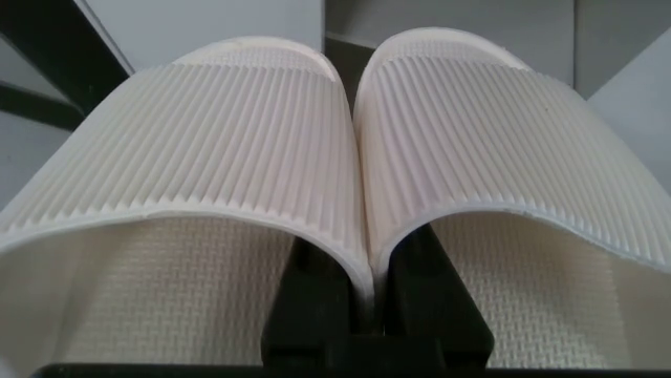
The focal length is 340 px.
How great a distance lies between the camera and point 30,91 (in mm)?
583

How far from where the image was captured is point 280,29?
0.347m

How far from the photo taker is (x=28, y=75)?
22.45 inches

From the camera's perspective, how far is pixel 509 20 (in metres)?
0.427

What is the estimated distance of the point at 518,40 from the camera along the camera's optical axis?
42.0 cm

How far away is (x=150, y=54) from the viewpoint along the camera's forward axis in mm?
429

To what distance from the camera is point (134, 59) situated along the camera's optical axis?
441 mm

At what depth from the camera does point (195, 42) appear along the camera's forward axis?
39.4 centimetres

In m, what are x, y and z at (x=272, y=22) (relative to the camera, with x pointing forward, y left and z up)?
(0.343, 0.062, 0.167)

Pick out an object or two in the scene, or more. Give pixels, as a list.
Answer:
- white slippers (241, 147)
